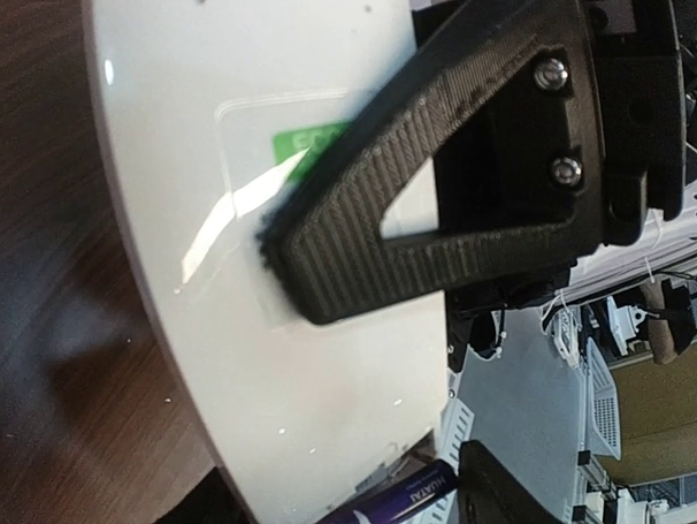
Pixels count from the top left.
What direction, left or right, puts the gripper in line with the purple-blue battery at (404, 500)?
In the photo, the purple-blue battery at (404, 500) is found to the right of the gripper.

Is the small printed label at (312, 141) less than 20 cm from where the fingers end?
Yes

